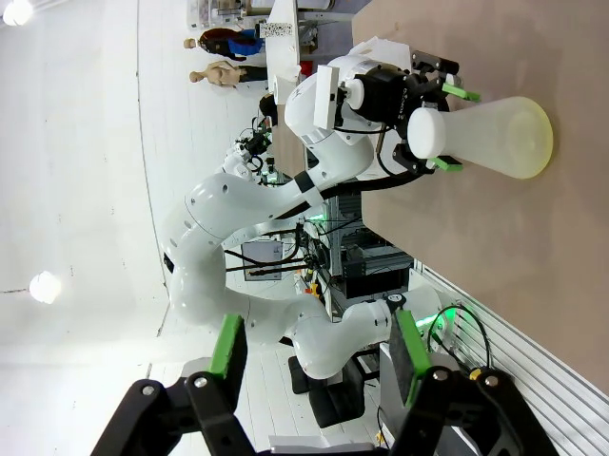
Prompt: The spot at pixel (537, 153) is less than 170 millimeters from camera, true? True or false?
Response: False

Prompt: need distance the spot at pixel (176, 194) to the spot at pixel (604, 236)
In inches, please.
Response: 179.8

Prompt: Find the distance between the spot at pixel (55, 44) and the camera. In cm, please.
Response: 329.1

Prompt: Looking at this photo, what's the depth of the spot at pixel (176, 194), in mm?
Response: 4317

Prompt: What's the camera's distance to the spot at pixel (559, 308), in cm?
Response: 33.7

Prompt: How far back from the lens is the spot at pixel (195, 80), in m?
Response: 3.975

